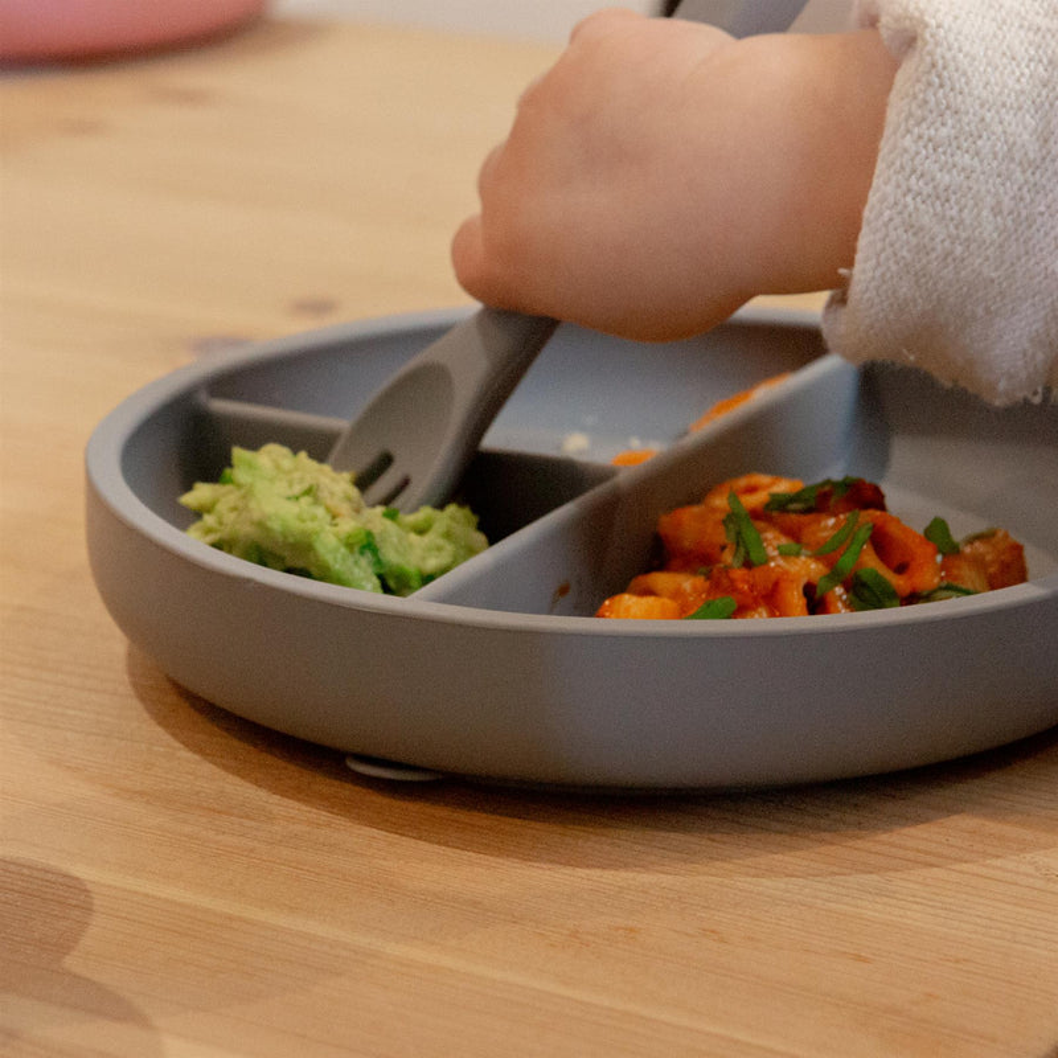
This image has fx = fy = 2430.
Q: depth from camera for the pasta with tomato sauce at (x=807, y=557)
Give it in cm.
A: Around 41 centimeters.
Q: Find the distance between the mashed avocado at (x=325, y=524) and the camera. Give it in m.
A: It's roughly 0.40 meters from the lens.
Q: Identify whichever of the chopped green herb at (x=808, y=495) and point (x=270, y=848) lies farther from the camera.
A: The more distant is the chopped green herb at (x=808, y=495).
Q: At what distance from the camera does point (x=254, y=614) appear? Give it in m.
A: That's 0.37 meters.
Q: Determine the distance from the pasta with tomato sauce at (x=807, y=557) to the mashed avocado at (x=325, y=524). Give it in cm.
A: It's about 8 centimeters.
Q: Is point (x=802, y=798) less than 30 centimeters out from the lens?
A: no
